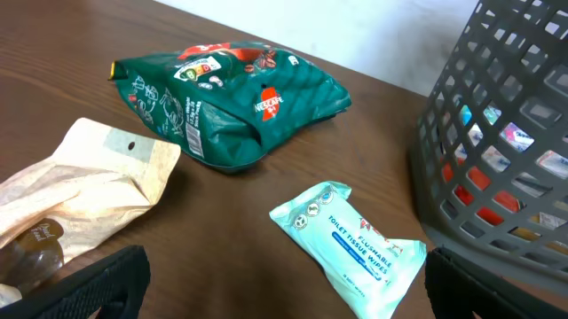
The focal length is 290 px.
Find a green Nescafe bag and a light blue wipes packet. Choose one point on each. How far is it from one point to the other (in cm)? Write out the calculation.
Green Nescafe bag: pixel (225, 97), depth ≈ 27.6 cm
Light blue wipes packet: pixel (371, 264), depth ≈ 22.0 cm
Difference in the image plane ≈ 18.7 cm
Depth difference = 27.6 - 22.0 = 5.6 cm
Distance = sqrt(difference in the image plane^2 + depth difference^2) = sqrt(18.7^2 + 5.6^2) = 19.5 cm
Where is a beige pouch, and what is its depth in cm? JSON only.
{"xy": [77, 195], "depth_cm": 19.2}
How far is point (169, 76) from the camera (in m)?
0.261
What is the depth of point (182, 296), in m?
0.209
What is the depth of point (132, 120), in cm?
32.6
